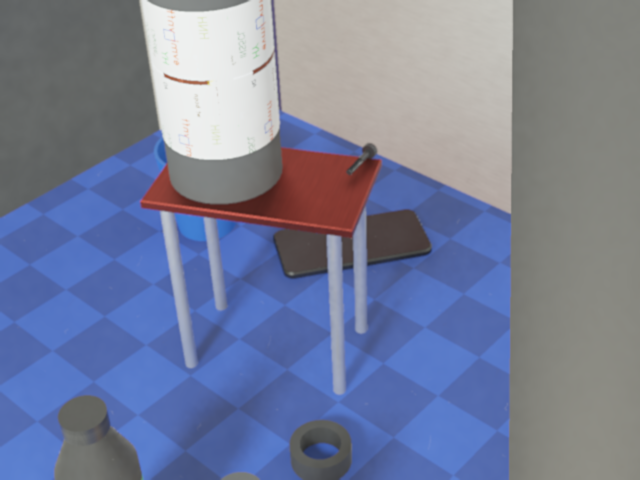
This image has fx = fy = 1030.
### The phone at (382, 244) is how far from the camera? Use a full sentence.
Measured from the camera, the phone at (382, 244) is 99.4 centimetres away.

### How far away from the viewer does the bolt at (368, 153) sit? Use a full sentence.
The z-distance from the camera to the bolt at (368, 153) is 80.0 centimetres.

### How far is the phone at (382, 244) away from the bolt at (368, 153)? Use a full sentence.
A straight line from the phone at (382, 244) to the bolt at (368, 153) would be 20.8 centimetres long.

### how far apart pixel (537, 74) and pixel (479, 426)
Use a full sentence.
Taking depth into account, pixel (537, 74) and pixel (479, 426) are 60.4 centimetres apart.

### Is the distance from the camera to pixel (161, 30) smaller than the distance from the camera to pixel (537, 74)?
no

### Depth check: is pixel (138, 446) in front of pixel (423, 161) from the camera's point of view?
yes

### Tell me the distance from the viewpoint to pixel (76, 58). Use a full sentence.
In camera coordinates, pixel (76, 58) has a depth of 128.4 centimetres.

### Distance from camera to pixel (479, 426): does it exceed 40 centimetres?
yes

